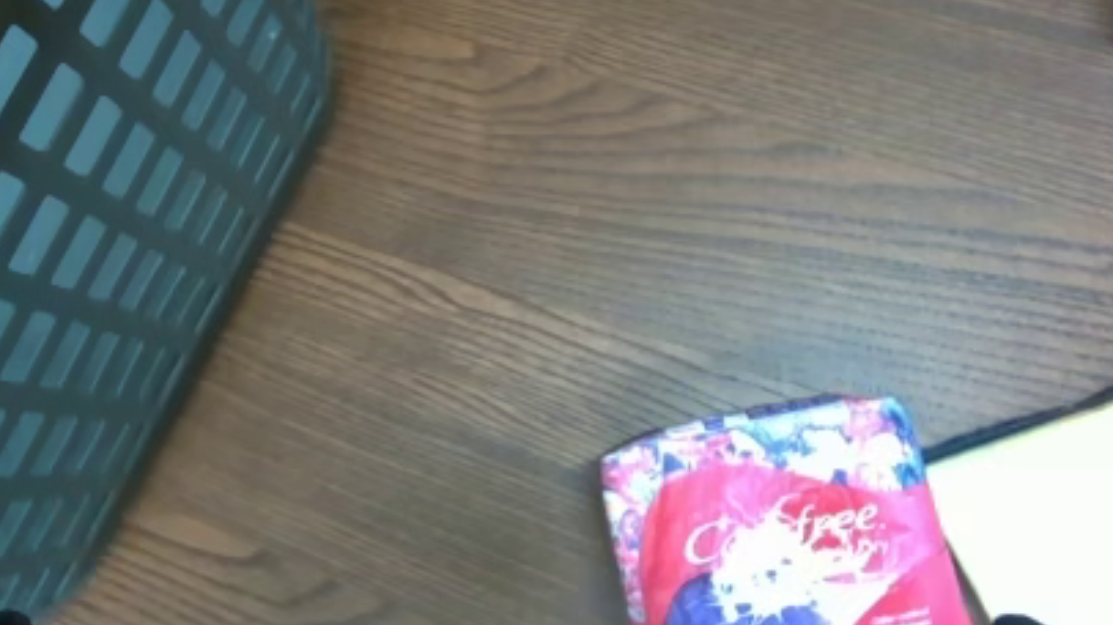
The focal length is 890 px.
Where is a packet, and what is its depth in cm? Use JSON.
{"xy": [779, 549], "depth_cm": 35.3}
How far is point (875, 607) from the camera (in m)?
0.347
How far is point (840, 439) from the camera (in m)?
0.361
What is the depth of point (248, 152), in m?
0.383
